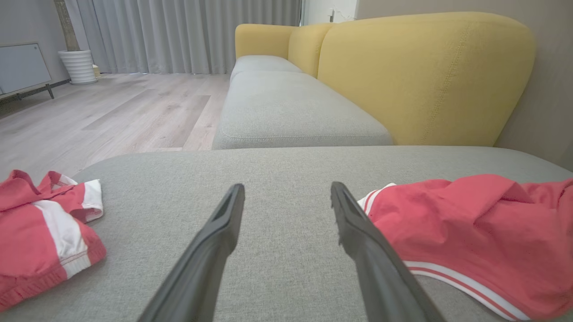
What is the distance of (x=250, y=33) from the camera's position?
8.260 ft

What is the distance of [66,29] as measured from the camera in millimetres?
2319

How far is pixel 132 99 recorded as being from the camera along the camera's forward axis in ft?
6.783

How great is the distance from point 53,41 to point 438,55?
3705 mm

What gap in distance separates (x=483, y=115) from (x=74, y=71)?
12.359 feet

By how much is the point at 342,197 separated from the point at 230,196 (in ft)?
0.159

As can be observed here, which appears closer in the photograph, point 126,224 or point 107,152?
point 126,224

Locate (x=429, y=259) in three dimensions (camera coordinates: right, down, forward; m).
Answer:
(0.145, 0.090, 0.216)

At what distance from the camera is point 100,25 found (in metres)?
2.912

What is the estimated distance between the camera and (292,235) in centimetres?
25.4

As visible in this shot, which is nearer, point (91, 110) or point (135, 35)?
point (91, 110)

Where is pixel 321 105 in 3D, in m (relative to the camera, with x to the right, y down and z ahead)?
(0.126, -0.231, 0.775)

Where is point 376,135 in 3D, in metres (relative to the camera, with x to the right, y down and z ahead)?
(0.281, -0.109, 0.677)

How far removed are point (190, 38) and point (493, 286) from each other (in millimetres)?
3980

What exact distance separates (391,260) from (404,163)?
406 mm

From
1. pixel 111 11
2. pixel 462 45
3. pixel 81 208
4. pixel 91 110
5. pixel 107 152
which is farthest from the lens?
pixel 111 11

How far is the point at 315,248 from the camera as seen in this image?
0.790 feet

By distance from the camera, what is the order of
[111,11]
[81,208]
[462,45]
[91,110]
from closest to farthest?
[81,208], [462,45], [91,110], [111,11]

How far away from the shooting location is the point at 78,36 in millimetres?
2733

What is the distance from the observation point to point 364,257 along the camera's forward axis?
71mm

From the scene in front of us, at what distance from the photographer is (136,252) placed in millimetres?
229

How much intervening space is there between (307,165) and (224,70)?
364.2 centimetres

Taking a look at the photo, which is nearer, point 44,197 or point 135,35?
point 44,197
